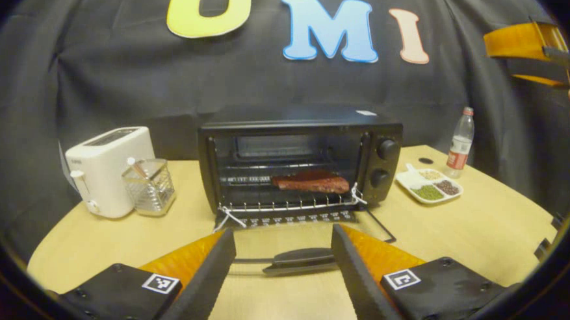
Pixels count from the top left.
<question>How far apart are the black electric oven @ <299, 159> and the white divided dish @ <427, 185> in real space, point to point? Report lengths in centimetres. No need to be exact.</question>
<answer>36cm</answer>
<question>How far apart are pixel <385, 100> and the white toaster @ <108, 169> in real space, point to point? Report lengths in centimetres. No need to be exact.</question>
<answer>91cm</answer>
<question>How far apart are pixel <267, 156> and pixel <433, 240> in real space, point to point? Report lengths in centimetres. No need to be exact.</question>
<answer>45cm</answer>
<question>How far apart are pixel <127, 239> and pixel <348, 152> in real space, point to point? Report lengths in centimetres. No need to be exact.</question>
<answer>49cm</answer>
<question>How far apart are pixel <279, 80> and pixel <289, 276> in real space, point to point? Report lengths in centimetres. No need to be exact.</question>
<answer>63cm</answer>
